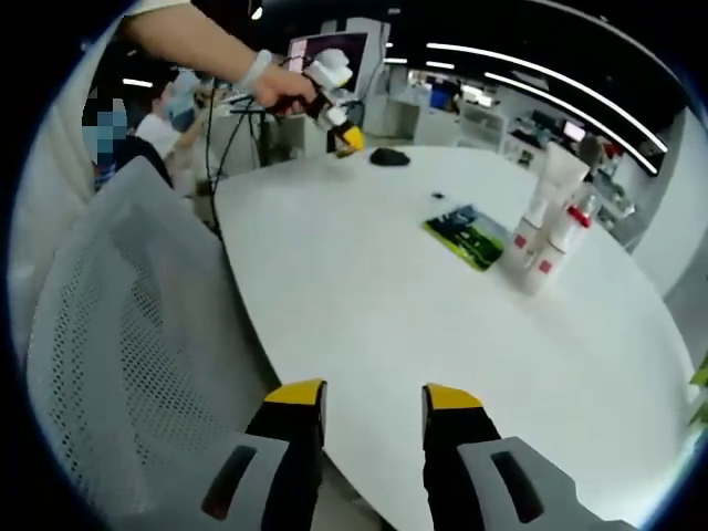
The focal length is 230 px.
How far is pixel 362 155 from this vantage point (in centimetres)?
53.9

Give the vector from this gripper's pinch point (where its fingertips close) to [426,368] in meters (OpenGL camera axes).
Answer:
(0.039, -0.026, -0.063)

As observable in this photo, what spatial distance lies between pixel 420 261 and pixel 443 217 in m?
0.119

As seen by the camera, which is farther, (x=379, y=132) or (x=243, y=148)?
(x=379, y=132)

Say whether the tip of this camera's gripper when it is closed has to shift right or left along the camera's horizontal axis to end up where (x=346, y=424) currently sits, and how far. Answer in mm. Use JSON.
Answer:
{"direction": "left", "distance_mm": 28}

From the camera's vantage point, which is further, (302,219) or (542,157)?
(542,157)

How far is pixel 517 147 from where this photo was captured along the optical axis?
1735mm

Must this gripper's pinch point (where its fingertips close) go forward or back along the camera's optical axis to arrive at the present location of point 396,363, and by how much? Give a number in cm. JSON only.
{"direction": "forward", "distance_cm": 6.5}

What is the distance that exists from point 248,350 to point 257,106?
0.658 metres

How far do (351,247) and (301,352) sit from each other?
5.76 inches

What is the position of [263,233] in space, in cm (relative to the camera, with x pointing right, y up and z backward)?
(-14.0, 5.7, -28.9)

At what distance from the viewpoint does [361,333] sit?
209 millimetres

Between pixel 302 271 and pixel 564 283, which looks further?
pixel 564 283

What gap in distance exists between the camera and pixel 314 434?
0.065 m

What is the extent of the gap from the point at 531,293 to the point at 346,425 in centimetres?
27.9

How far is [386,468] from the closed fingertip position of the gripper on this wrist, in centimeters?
8.6

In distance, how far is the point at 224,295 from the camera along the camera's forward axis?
22.0 centimetres

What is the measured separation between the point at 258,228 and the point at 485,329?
12.31 inches

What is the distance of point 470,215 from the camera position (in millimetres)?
377

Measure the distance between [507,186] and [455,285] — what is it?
0.513m

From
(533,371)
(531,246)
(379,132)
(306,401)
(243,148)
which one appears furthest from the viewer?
(379,132)

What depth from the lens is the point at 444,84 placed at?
328.7cm

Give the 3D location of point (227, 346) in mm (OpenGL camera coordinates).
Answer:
(-129, -64, -179)

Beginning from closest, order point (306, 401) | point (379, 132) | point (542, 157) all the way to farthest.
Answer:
point (306, 401)
point (542, 157)
point (379, 132)

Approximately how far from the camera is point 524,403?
0.549 ft

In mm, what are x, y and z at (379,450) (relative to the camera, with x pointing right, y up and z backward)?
(8, -129, -139)

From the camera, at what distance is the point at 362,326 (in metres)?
0.213
